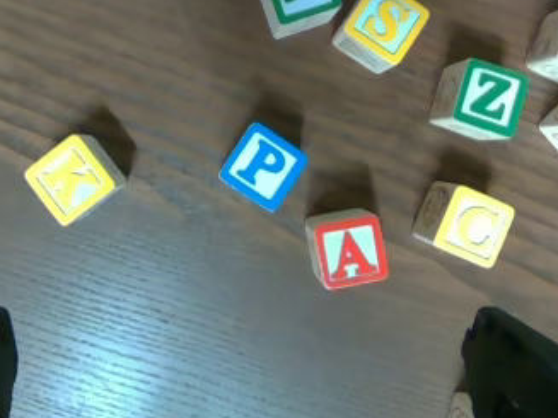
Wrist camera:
Operator: Do you know how wide the yellow block seen at (473, 231) is? In centimeters, please. Format: JSON
Robot: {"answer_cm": 2.9}
